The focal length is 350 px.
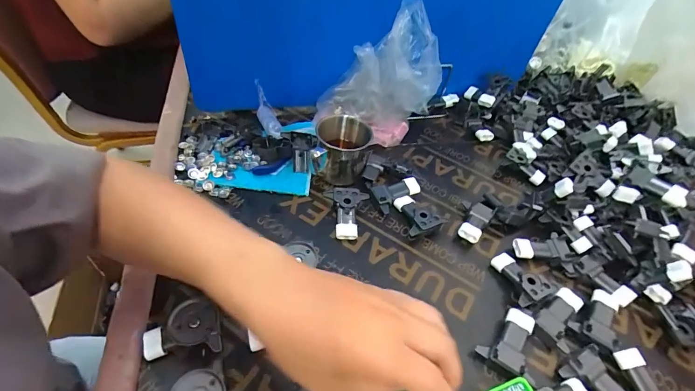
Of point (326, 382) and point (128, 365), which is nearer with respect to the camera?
point (326, 382)

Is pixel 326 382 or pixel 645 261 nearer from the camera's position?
pixel 326 382

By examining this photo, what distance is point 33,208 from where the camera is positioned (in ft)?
0.74

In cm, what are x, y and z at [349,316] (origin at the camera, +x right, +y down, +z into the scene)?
(0.1, 7.1, 20.7)

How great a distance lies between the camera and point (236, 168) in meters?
0.48

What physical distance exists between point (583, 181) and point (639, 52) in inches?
14.64

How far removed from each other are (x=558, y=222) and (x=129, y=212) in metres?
0.49

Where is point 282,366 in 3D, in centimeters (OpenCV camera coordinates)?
(-3.8, 10.0, 20.7)

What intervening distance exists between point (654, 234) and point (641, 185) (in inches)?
3.24

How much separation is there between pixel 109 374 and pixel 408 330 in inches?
10.06

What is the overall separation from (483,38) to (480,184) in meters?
0.29

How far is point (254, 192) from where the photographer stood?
18.26 inches

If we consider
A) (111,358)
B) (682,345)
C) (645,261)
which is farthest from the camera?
(645,261)

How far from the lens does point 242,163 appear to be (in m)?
0.48

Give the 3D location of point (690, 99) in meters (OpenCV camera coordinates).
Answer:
(0.650, -0.182, 0.669)

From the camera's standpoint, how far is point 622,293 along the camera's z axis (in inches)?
16.07

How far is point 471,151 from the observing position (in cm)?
59.5

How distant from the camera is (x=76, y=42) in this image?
698 mm

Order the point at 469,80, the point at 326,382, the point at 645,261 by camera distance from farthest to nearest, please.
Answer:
the point at 469,80 → the point at 645,261 → the point at 326,382

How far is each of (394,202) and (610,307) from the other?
0.885 feet

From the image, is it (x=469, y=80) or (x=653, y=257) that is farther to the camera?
(x=469, y=80)

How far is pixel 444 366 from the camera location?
0.747 ft

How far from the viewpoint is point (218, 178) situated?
0.47 metres
